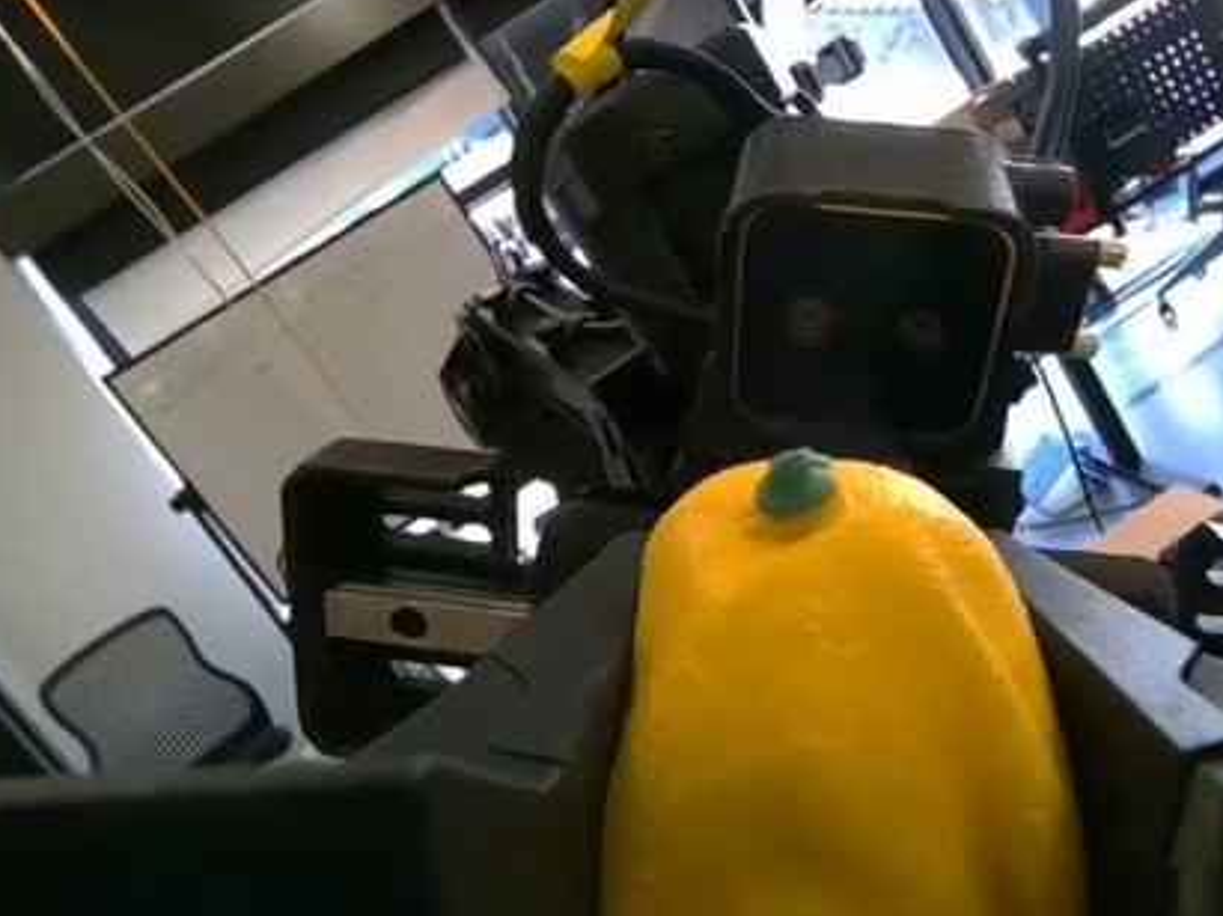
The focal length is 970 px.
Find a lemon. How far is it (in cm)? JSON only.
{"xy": [840, 807], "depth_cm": 6.7}
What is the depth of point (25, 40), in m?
3.293
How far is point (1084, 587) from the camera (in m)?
0.089
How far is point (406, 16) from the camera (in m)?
3.426
